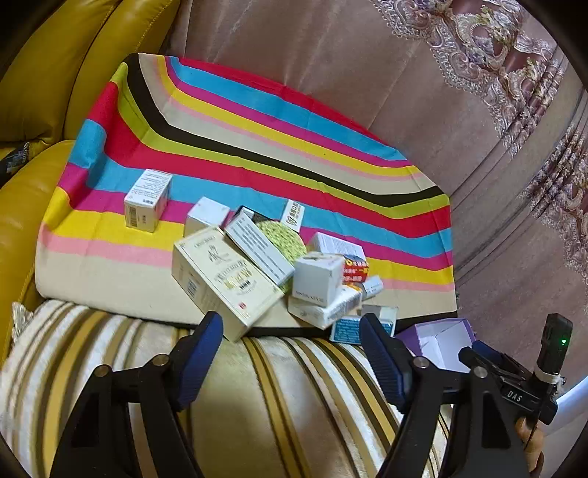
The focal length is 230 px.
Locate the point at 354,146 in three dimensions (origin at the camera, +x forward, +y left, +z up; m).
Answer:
(0.654, -0.208, 0.343)

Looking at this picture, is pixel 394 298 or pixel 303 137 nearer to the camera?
pixel 394 298

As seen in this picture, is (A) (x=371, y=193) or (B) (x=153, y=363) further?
(A) (x=371, y=193)

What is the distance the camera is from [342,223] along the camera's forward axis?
0.425 metres

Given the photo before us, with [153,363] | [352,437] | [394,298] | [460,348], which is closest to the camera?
[153,363]

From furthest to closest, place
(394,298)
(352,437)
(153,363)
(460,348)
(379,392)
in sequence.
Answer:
1. (460,348)
2. (394,298)
3. (379,392)
4. (352,437)
5. (153,363)

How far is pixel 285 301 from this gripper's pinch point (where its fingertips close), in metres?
0.124

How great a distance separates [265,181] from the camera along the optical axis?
398 mm

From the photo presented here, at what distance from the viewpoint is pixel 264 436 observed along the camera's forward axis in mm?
106

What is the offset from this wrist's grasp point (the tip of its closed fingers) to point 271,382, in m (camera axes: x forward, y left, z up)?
(0.020, 0.014, -0.065)

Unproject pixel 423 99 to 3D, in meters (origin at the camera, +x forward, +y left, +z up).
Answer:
(0.524, -0.444, 0.508)

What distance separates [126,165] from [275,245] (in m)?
0.269

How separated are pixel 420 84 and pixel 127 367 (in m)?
0.893

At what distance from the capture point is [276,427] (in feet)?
0.375

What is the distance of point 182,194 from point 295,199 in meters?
0.201

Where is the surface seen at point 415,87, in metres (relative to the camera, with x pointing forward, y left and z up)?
(0.494, -0.401, 0.529)

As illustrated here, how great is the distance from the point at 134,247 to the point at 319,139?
57.7cm

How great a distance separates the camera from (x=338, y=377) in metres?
0.172

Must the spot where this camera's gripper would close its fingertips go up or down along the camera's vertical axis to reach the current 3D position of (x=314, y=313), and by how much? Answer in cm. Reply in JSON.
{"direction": "down", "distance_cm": 2.6}

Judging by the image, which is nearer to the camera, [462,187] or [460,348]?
[460,348]

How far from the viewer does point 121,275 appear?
0.177 metres

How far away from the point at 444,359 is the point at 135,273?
0.709 metres

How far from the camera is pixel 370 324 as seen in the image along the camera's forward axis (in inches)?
3.73

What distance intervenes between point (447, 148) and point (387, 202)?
0.340 metres

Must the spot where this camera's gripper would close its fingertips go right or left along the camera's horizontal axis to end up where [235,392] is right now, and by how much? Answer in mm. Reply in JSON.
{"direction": "left", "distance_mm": 38}

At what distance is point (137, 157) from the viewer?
279 mm

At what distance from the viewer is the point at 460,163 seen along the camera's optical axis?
572 millimetres
